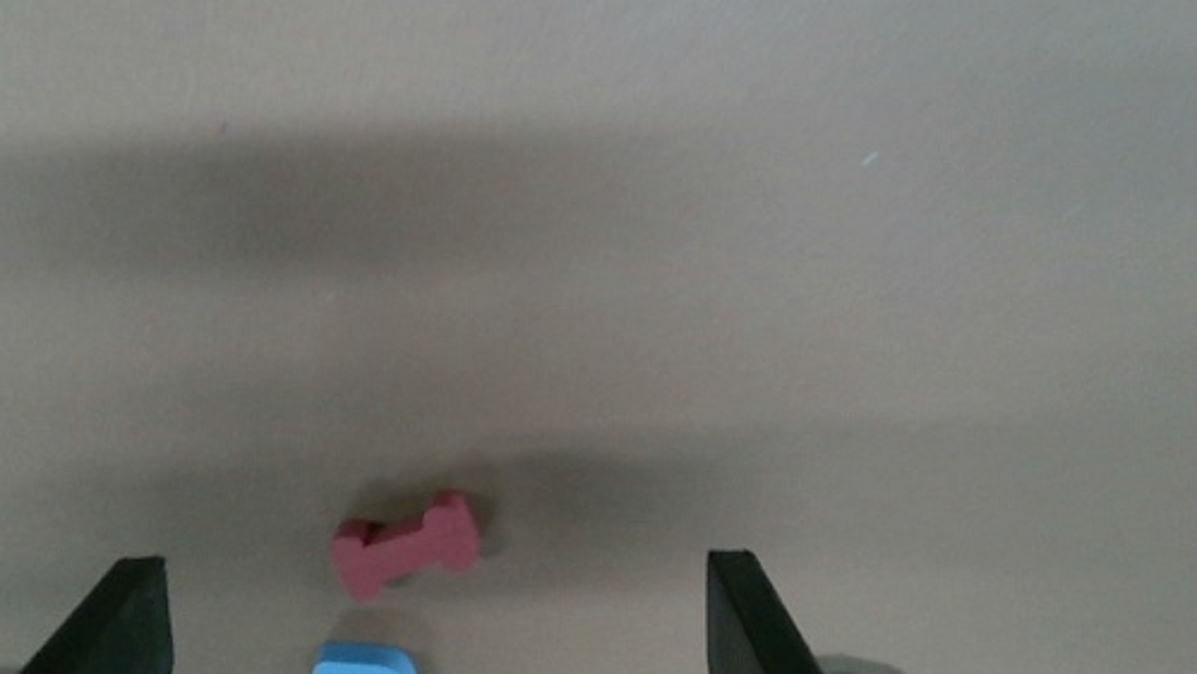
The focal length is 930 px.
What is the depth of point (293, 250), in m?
0.203
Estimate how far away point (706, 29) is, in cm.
18.9
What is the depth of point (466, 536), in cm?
20.8
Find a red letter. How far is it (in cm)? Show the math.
Pixel: (406, 545)
Edges: (333, 568), (473, 524)
Size in pixels = √((473 - 333)² + (568 - 524)²) = 147 px
Physical size ≈ 3.4 cm
Depth = focal length · physical size / size in pixels = 930 · 3.4 / 147 = 21.5 cm
